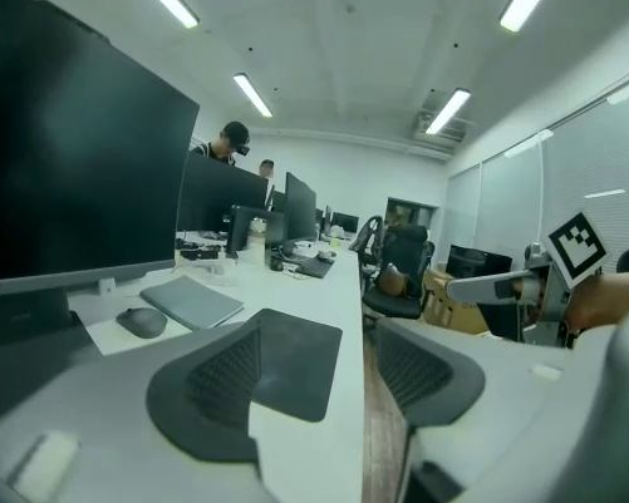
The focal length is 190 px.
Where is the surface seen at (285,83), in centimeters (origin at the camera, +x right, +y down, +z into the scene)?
(-60.5, -326.1, 282.7)

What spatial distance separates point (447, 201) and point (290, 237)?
3.925m

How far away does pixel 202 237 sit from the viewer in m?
1.060

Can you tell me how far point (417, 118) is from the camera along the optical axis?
10.361ft

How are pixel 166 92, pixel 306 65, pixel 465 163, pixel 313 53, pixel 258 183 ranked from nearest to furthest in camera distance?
pixel 166 92, pixel 258 183, pixel 313 53, pixel 306 65, pixel 465 163

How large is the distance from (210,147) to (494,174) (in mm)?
3478

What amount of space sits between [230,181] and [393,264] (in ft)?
5.197

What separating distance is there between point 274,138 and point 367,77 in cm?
257.0

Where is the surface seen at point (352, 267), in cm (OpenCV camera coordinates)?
(23.0, 10.3, 114.8)

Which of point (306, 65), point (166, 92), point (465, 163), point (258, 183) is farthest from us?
point (465, 163)

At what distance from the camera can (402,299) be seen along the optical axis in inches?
63.31

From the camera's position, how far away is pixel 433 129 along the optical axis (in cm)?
248.8

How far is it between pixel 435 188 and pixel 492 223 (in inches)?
80.19

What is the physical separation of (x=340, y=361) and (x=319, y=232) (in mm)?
1899

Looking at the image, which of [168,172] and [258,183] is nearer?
[168,172]

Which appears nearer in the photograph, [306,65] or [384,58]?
[384,58]

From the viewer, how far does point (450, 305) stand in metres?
1.622

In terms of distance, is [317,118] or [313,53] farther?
[317,118]

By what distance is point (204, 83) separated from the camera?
264.6 centimetres

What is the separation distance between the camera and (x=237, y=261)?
0.815m

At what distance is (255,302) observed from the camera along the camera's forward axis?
505 millimetres

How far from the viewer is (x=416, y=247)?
174.9 cm

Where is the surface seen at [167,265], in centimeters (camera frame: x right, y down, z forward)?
(-26.9, 3.1, 30.1)
